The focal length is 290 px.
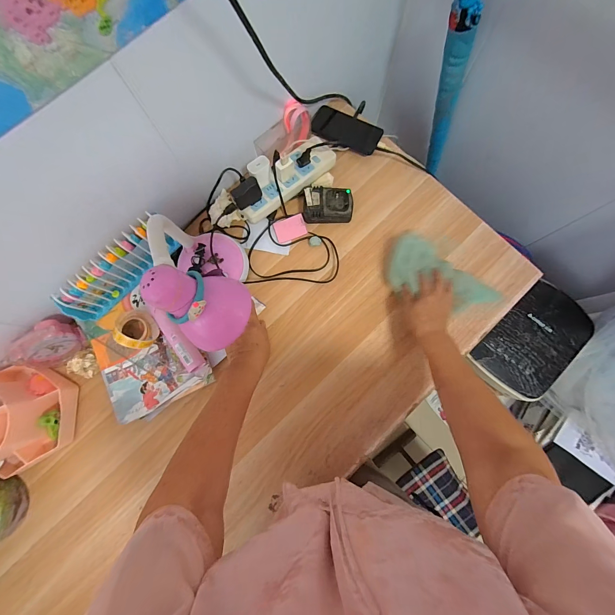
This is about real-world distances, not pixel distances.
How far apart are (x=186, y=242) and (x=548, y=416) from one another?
50.84 inches

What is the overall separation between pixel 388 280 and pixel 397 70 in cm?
59.5

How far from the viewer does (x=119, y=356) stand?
0.553 m

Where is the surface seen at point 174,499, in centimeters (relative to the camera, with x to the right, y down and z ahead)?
(-13.9, 20.1, 30.0)

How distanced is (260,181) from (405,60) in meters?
0.533

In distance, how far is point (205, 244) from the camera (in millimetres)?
565

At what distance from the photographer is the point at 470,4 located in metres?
0.473

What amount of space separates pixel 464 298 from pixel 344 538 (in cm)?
48.4

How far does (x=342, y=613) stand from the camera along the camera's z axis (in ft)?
0.694

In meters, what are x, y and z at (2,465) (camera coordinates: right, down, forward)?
(-0.550, 0.286, 0.518)

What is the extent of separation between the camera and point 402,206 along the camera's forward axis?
0.620 meters

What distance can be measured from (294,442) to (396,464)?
2.705ft

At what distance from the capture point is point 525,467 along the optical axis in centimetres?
30.3

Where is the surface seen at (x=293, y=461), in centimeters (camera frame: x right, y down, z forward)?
(-2.6, 28.9, 54.1)

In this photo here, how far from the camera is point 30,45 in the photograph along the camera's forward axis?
274 mm

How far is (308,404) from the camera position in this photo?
559mm

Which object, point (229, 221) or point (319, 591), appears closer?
point (319, 591)

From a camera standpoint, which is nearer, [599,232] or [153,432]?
[153,432]

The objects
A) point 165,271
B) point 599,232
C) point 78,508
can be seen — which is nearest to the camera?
point 165,271

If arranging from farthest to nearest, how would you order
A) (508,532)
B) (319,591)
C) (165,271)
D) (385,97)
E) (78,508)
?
(385,97) → (78,508) → (165,271) → (508,532) → (319,591)

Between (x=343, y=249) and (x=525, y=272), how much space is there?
14.76 inches

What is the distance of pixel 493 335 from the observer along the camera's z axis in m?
0.707

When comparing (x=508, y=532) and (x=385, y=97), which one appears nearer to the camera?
(x=508, y=532)
